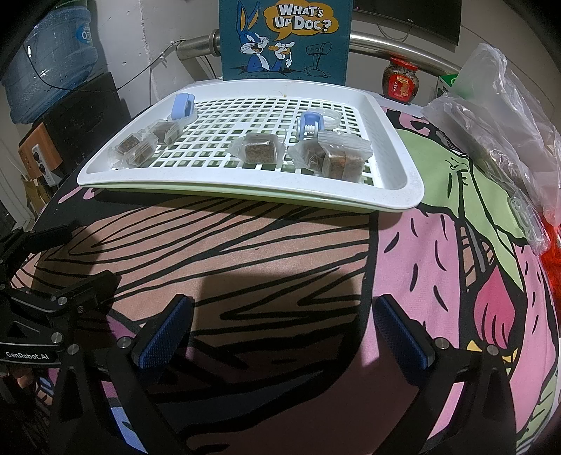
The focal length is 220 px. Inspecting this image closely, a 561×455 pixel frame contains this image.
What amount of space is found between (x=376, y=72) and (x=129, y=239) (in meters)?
0.570

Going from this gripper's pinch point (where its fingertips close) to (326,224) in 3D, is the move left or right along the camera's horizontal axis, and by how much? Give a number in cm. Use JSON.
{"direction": "right", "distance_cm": 3.0}

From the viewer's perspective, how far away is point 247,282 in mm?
123

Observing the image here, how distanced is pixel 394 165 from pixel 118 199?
0.255 meters

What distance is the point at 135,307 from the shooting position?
10.9cm

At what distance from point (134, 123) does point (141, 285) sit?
0.224 meters

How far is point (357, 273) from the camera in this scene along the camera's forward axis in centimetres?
12.5

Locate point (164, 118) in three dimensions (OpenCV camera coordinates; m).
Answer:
(-0.178, -0.177, 0.256)

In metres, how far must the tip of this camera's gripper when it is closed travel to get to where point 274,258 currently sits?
0.023

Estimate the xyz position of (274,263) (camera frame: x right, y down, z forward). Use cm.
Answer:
(-0.5, 1.7, 13.0)

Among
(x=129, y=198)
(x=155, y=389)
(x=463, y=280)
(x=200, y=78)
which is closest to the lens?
(x=155, y=389)

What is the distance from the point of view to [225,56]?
1.056 feet

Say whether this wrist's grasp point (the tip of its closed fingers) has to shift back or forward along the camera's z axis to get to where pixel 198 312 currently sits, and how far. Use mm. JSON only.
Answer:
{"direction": "back", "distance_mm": 18}

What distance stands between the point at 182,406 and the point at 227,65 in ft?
1.715

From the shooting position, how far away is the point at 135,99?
0.379 metres

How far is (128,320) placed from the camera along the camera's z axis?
103mm

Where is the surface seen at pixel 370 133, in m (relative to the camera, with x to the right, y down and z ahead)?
(0.098, -0.113, 0.206)

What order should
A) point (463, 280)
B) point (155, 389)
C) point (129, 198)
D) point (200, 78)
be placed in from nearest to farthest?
1. point (155, 389)
2. point (463, 280)
3. point (129, 198)
4. point (200, 78)

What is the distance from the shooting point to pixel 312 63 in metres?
0.317

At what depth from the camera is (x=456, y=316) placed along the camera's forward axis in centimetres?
10.1

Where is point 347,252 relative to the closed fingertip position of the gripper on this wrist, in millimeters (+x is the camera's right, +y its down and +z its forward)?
(41, -25, 5)

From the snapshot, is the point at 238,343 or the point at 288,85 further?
the point at 288,85

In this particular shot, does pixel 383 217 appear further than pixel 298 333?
Yes

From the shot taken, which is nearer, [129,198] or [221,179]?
[221,179]

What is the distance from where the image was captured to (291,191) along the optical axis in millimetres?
116

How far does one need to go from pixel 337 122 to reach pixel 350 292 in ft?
0.654

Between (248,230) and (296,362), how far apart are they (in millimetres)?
89
